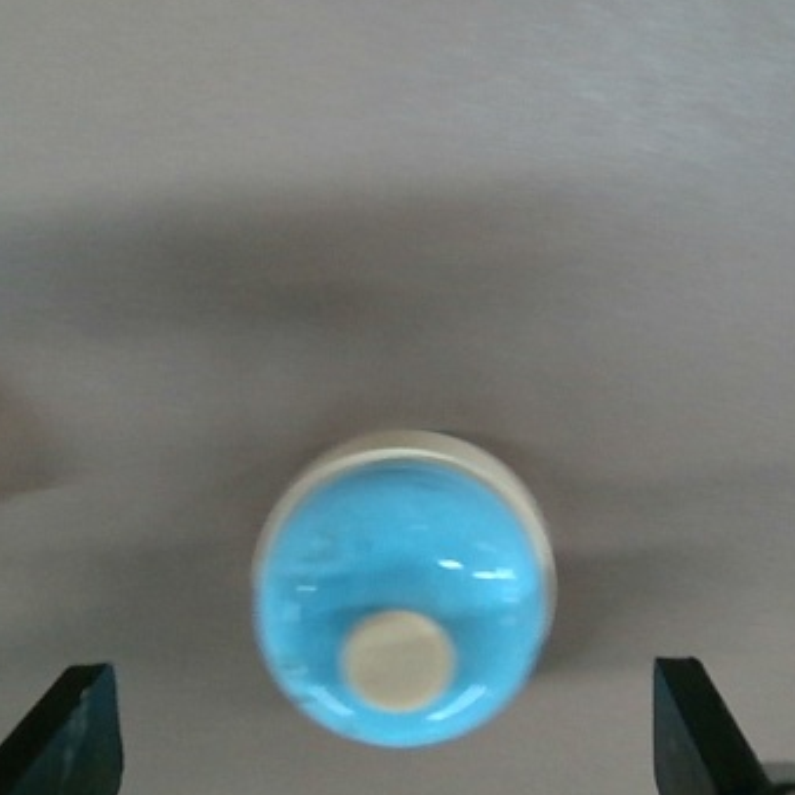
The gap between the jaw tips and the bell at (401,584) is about 0.7 inches.
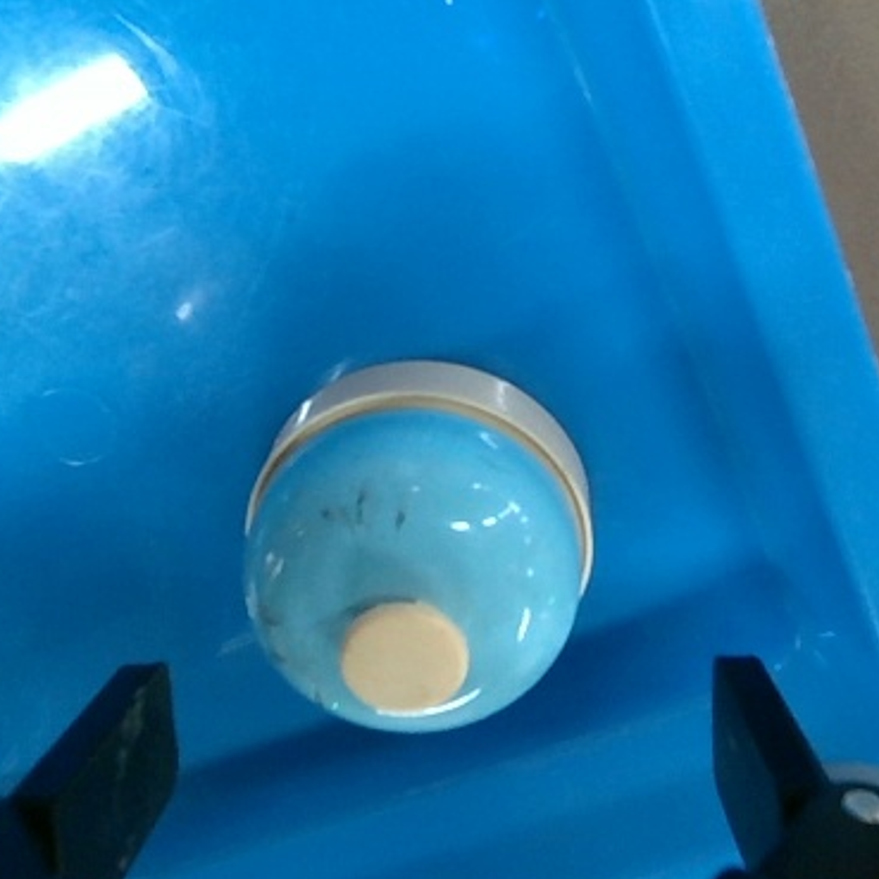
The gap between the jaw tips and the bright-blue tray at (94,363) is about 3.3 inches.
